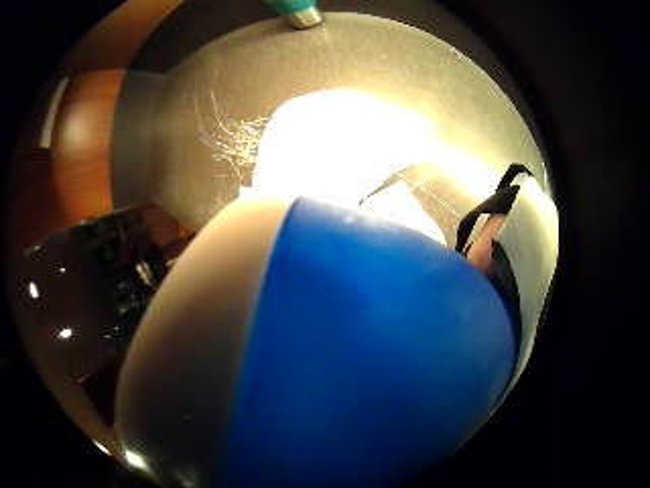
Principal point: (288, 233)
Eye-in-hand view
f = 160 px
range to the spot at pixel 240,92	254 mm
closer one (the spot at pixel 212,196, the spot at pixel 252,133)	the spot at pixel 252,133
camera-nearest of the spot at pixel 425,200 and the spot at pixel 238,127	the spot at pixel 425,200
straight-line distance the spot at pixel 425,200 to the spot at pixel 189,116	584 mm
